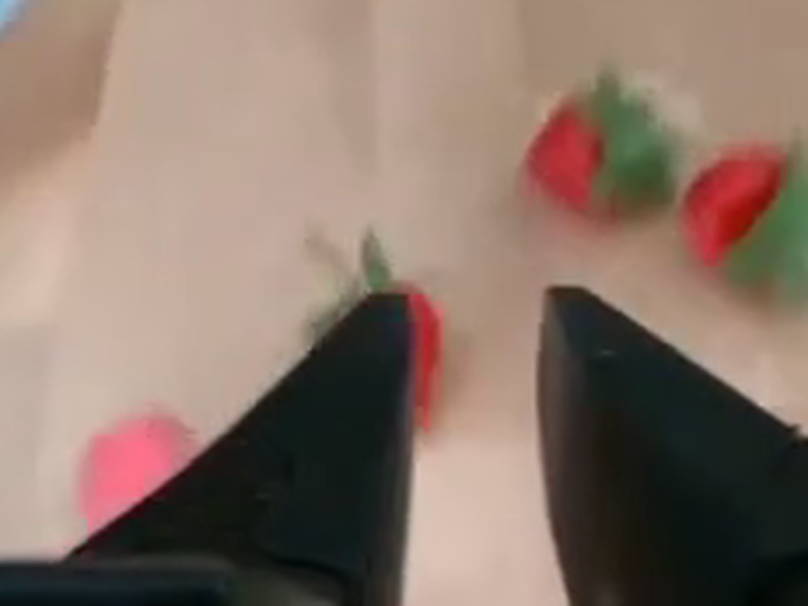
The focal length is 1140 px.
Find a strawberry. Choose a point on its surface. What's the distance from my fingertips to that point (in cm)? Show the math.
Where the fingertips would meet: at (482, 350), depth: about 11.0 cm
Strawberry: at (760, 197), depth: about 26.4 cm
Forward = object depth - fingertip depth = 26.4 - 11.0 = 15.4 cm
Right of the fingertips: about 7.9 cm
Down from the fingertips: about -0.8 cm
Total distance = sqrt(forward^2 + right^2 + down^2) = sqrt(15.4^2 + 7.9^2 + (-0.8)^2) = 17.3 cm
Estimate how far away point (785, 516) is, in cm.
6.4
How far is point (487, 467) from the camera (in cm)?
26.4
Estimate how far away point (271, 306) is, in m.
0.31
